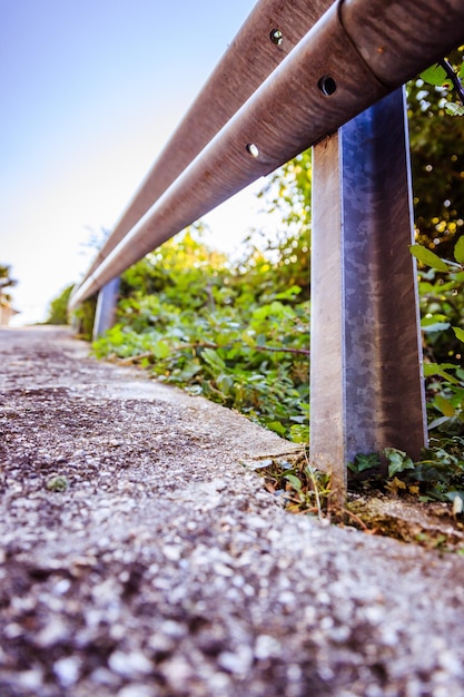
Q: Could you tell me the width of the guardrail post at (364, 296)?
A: 11.4 cm
